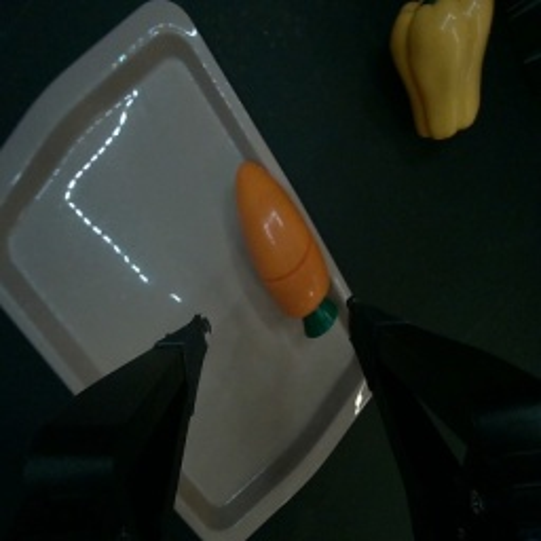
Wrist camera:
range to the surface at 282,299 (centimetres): 17.5
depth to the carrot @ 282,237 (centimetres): 16.5
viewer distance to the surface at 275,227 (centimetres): 16.5
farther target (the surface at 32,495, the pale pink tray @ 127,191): pale pink tray @ 127,191
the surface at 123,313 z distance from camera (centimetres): 18.6
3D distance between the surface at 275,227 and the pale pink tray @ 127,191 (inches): 3.2
